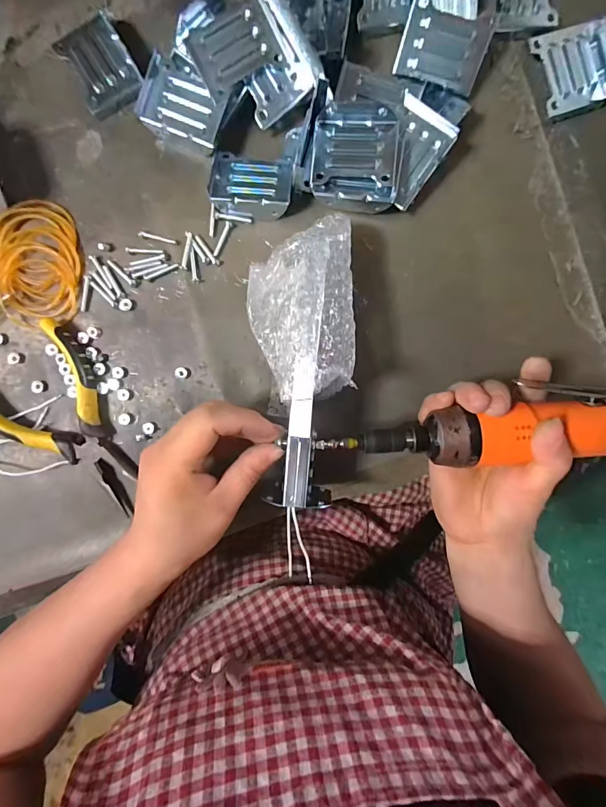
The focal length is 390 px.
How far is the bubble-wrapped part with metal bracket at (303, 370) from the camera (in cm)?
25.2
